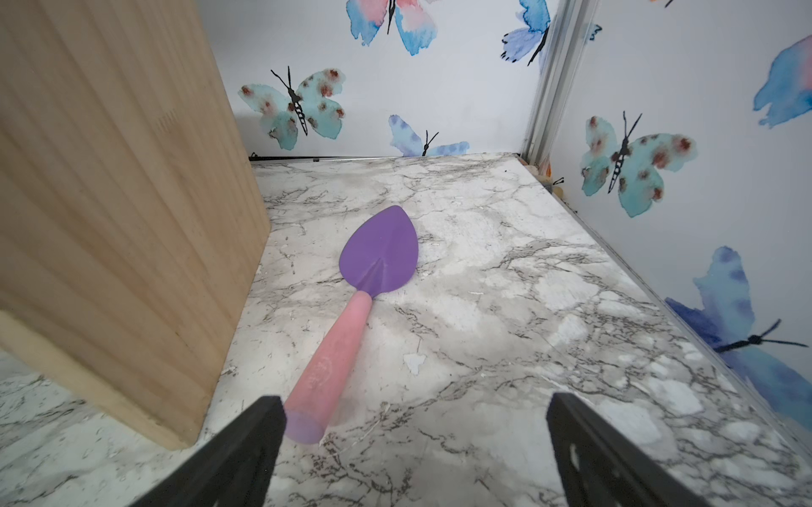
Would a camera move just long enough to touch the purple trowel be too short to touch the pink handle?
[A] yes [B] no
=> [B]
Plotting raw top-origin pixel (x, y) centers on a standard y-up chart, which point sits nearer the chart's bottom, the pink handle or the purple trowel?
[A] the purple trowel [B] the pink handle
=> [A]
